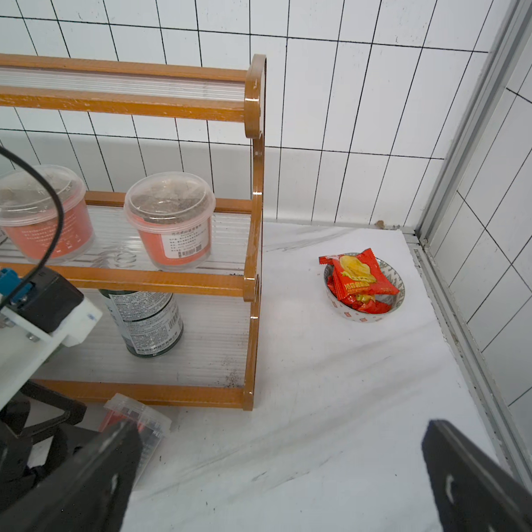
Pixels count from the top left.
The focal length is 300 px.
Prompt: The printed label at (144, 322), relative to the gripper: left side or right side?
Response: Left.

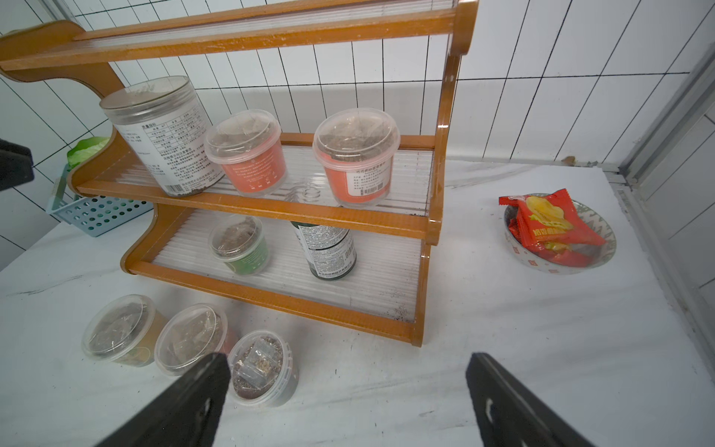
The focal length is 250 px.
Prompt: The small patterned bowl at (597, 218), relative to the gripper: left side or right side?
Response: Right.

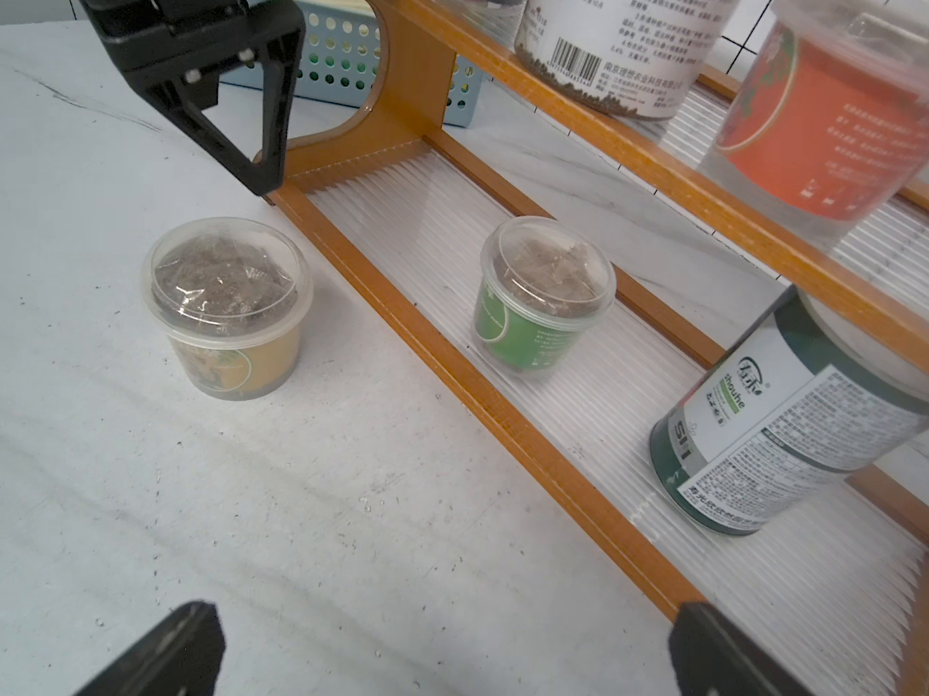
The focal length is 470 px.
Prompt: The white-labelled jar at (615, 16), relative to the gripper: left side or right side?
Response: Right.

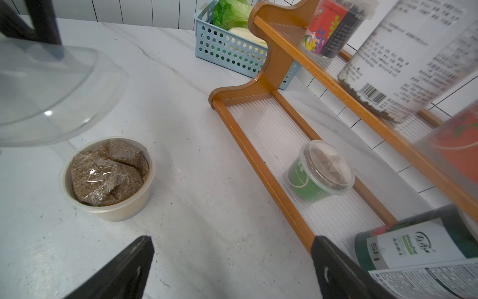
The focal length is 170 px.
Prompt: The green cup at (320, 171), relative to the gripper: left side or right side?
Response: Right.

